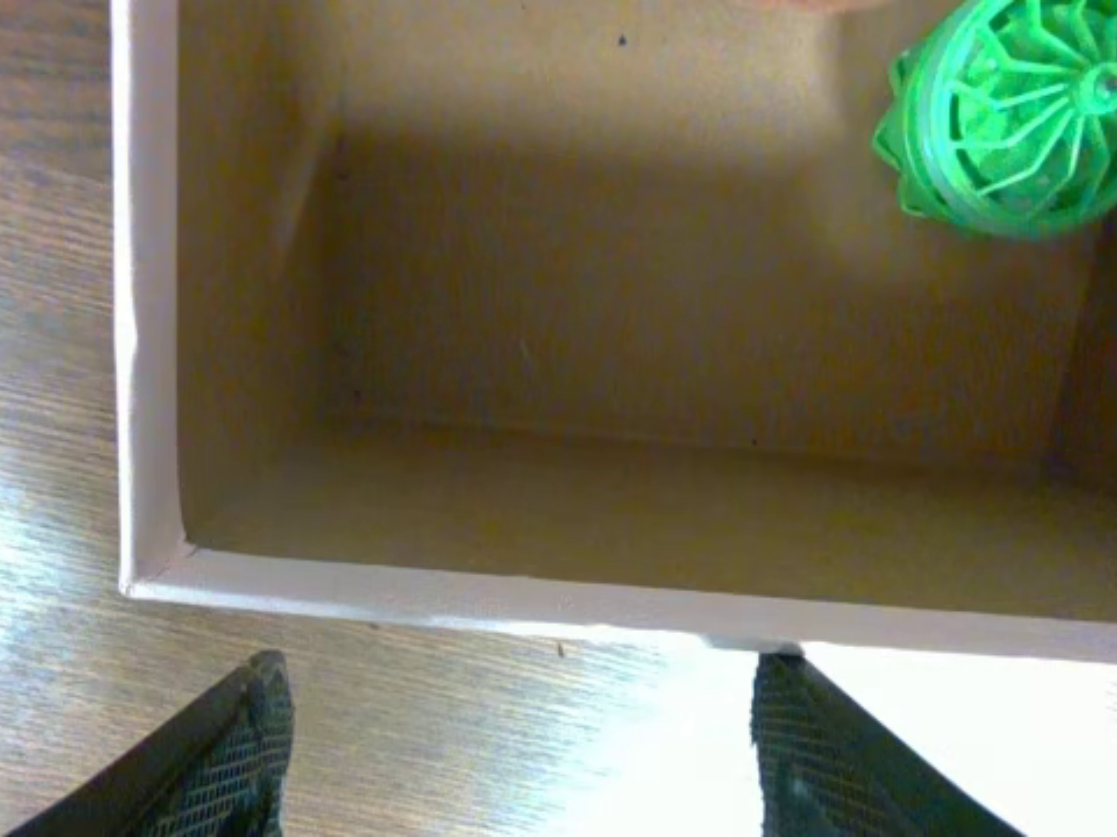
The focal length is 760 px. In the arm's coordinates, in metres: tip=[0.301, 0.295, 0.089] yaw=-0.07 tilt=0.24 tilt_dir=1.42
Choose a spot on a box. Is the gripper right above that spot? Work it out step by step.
Box: at (573, 380)
Spot straight below the gripper: (496, 482)
Offset right in the image ≈ 0.019 m
Offset up in the image ≈ 0.026 m
Image right, in the arm's axes = (cos(yaw), sin(yaw)) = (cos(-0.07), sin(-0.07)) = (0.998, -0.070)
Image up, in the arm's axes = (-sin(yaw), cos(yaw)) = (0.070, 0.998)
Move = offset right · image right + offset up · image up = 0.019 · (0.998, -0.070) + 0.026 · (0.070, 0.998) = (0.021, 0.025) m
Target = tip + move = (0.301, 0.295) + (0.021, 0.025) = (0.322, 0.320) m
Length of the move = √(0.021² + 0.025²) = 0.033 m
Lined up (within 0.02 m)? 0.033 ≥ 0.02, so no
